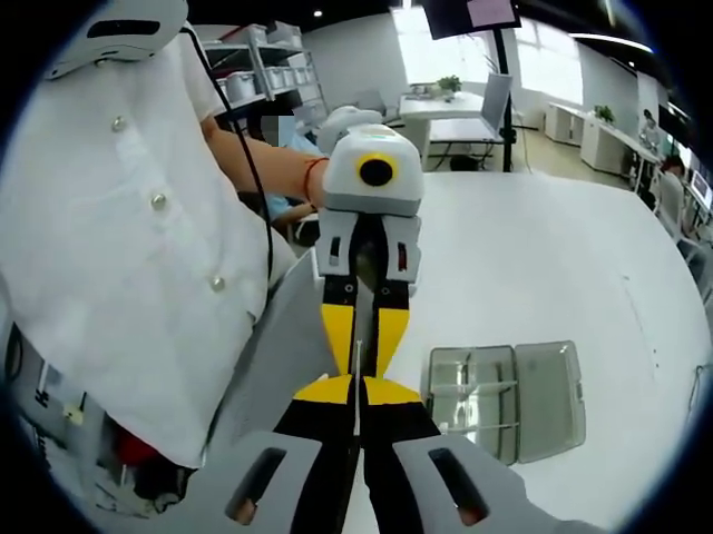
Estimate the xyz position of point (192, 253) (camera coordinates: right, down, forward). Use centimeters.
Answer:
(-12.9, -1.5, 15.2)

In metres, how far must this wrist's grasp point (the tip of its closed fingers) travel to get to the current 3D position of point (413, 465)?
0.082

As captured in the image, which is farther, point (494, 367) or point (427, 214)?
point (427, 214)

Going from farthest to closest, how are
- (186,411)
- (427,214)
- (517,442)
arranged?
1. (427,214)
2. (517,442)
3. (186,411)

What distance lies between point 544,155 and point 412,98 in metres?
2.049

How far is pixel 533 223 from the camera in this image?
454 mm

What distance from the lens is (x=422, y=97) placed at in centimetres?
228.6

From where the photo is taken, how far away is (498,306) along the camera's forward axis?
345 millimetres

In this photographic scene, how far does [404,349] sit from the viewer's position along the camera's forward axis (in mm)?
340

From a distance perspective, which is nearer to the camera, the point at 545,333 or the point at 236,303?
the point at 236,303

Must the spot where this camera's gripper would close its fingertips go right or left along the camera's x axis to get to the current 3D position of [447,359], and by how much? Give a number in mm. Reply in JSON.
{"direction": "right", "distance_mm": 127}

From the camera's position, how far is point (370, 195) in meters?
0.167

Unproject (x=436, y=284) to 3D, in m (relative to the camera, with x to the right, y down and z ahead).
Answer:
(0.143, 0.022, 0.410)

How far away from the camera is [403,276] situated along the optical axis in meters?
0.166

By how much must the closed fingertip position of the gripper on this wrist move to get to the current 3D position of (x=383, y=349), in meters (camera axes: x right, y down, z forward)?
(0.013, -0.013, 0.017)

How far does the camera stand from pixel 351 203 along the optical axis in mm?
176

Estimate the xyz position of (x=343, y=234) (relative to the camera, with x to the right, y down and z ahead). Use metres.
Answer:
(-0.010, -0.029, 0.178)

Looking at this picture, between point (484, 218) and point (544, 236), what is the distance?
0.161 m

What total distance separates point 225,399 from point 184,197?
0.639 ft

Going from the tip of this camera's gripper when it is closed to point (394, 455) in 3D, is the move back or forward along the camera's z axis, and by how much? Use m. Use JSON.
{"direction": "back", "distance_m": 0.075}

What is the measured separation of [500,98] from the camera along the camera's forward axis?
0.530m

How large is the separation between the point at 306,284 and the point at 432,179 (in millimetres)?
577

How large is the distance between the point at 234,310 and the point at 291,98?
2.833 m

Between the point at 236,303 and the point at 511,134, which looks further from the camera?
the point at 511,134

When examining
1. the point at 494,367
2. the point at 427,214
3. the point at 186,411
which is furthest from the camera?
the point at 427,214

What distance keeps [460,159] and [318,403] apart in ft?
7.097

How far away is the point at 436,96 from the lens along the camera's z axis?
220.9cm
